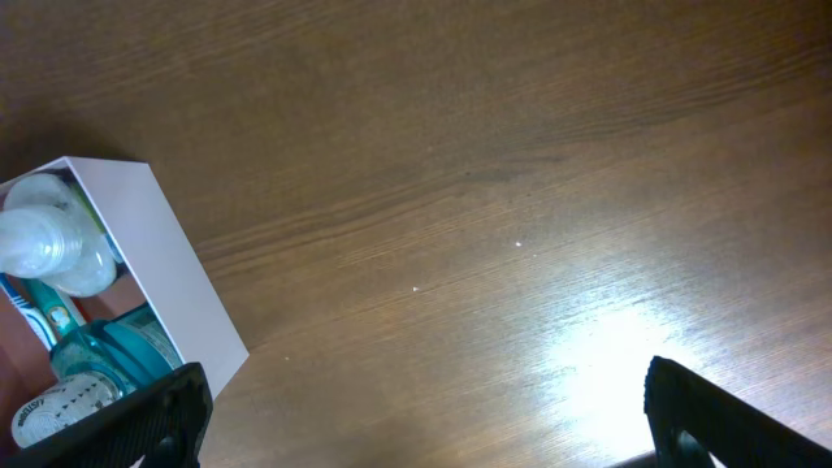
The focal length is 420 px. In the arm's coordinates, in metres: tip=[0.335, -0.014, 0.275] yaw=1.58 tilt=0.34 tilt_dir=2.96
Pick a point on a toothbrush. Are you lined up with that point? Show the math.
Toothbrush: at (33, 316)
Spot straight below the gripper: (392, 240)
Offset right in the image ~ -0.297 m
Offset up in the image ~ -0.061 m
Image right, in the arm's axes = (cos(yaw), sin(yaw)) = (cos(1.58), sin(1.58)) = (-0.009, 1.000)
Image up, in the arm's axes = (-sin(yaw), cos(yaw)) = (-1.000, -0.009)
Move = offset right * image right + offset up * image up = -0.297 * (-0.009, 1.000) + (-0.061) * (-1.000, -0.009) = (0.064, -0.296) m
Target = tip + move = (0.335, -0.014) + (0.064, -0.296) = (0.399, -0.310) m
Distance to move = sqrt(0.064**2 + (-0.296)**2) = 0.303 m
Lined up (within 0.02 m)? 0.303 >= 0.02, so no
